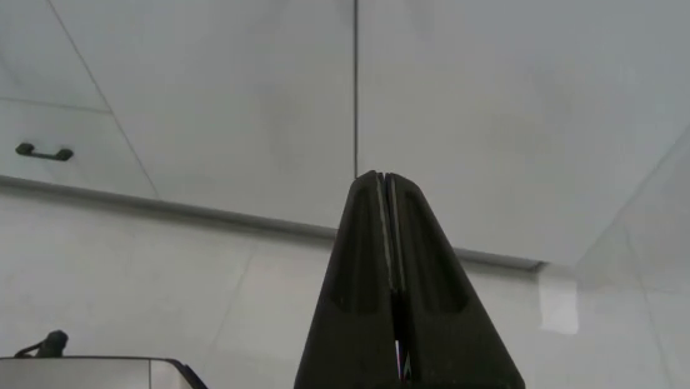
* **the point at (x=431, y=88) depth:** 52.3 cm
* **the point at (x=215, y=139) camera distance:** 66.0 cm
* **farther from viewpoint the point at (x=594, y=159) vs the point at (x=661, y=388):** The point at (x=661, y=388)
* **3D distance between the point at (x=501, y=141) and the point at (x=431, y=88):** 12.2 cm
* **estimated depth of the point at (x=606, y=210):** 58.3 cm
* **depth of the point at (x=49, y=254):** 86.4 cm
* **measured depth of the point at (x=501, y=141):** 54.8 cm
